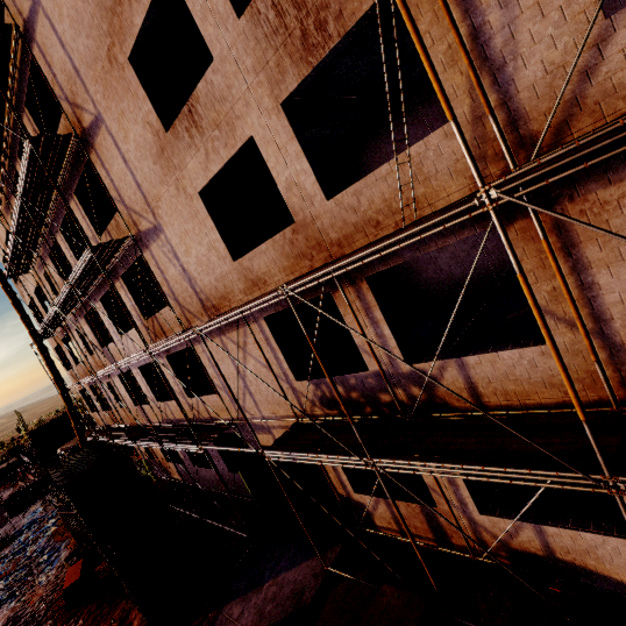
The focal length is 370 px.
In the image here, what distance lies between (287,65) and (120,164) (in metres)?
8.08

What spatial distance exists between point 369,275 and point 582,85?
449cm

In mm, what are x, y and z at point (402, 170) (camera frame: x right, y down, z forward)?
(1582, -2554, 6583)

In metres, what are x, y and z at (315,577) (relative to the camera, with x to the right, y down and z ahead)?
(0.07, 7.72, 11.12)

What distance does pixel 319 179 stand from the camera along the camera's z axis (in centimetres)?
785

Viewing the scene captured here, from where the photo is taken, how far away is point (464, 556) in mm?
9760

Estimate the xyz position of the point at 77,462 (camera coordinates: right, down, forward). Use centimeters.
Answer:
(-1077, 679, 1715)

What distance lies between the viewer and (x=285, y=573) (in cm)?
1187

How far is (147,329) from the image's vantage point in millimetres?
16809

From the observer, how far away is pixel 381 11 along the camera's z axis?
473cm

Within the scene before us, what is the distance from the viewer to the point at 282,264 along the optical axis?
9526mm

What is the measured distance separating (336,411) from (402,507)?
3.22m

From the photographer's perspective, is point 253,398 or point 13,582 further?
point 13,582

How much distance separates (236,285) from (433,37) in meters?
7.74

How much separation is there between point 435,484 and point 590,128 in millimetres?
8079

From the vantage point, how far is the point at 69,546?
22.0m

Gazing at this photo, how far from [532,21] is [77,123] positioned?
47.3ft

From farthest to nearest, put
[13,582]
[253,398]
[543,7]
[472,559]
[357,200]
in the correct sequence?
1. [13,582]
2. [253,398]
3. [472,559]
4. [357,200]
5. [543,7]

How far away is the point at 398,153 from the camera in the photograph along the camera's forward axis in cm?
1453

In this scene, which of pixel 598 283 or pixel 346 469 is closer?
pixel 598 283

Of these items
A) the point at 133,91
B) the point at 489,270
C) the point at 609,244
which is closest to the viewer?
the point at 609,244

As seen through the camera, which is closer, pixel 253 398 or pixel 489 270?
pixel 253 398

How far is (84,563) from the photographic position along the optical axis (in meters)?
16.8
